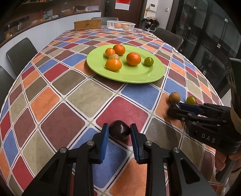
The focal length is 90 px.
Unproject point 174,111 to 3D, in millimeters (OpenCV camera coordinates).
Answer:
(96, 16, 140)

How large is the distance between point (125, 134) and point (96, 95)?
3.64 inches

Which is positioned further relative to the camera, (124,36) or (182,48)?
(182,48)

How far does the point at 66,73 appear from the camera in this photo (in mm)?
205

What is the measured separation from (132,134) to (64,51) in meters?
0.396

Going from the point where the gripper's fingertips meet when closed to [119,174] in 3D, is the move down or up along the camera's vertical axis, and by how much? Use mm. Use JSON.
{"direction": "down", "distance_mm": 62}

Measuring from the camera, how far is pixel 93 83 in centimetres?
18.9

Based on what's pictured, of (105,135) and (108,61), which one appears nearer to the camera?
(105,135)

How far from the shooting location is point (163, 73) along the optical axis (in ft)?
0.691

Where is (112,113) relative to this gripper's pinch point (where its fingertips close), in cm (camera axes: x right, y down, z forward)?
(-1.2, -1.7, 2.3)

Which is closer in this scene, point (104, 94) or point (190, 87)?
point (104, 94)

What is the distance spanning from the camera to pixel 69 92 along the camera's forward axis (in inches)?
6.65

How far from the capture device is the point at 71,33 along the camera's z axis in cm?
52.2

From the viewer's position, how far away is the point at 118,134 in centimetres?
11.5

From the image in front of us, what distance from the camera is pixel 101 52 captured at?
256mm

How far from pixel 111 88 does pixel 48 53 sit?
0.395 meters

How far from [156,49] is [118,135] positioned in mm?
460

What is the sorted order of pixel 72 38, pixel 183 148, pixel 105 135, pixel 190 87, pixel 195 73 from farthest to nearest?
1. pixel 72 38
2. pixel 195 73
3. pixel 190 87
4. pixel 183 148
5. pixel 105 135

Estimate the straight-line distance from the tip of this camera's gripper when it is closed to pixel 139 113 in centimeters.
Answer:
4.8

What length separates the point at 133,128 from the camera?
0.109m

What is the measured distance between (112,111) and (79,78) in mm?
115

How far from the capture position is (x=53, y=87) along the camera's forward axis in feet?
0.567

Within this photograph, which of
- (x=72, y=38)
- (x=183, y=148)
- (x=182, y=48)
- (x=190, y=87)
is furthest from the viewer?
(x=182, y=48)

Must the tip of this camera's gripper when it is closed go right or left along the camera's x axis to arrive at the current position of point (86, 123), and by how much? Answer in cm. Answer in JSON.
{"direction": "left", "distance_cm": 5.2}

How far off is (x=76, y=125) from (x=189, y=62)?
614mm

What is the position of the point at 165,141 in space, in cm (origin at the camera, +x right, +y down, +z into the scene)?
(7.7, 6.5, 13.2)

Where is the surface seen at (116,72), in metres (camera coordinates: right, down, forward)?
(-0.006, -0.070, 0.212)
